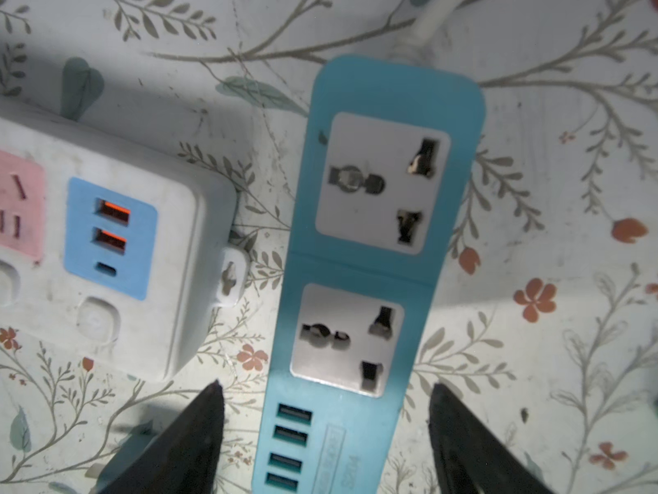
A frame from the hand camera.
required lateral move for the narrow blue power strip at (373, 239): Right.
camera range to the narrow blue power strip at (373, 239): 9 cm.
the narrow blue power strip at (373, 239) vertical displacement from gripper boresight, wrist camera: 5 cm up.
